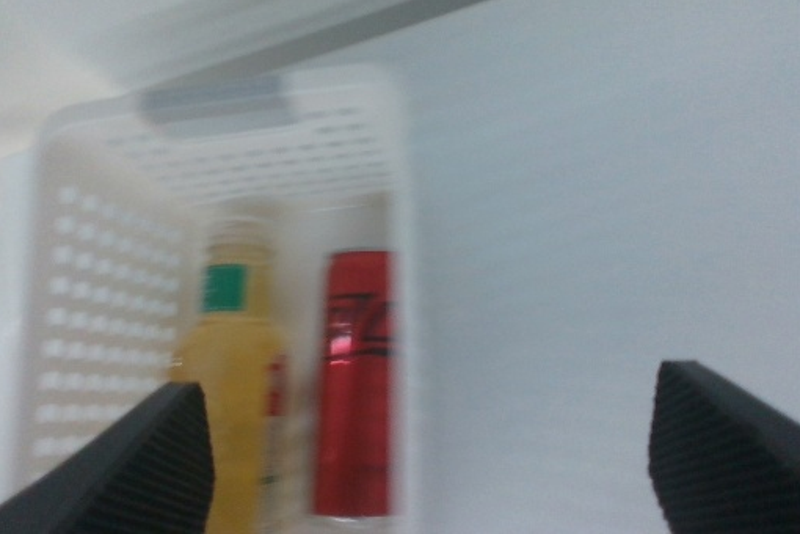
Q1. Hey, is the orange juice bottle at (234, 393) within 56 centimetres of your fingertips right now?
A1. yes

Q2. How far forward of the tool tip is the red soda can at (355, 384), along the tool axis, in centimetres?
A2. Still 21.8 centimetres.

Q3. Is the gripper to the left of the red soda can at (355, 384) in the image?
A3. no

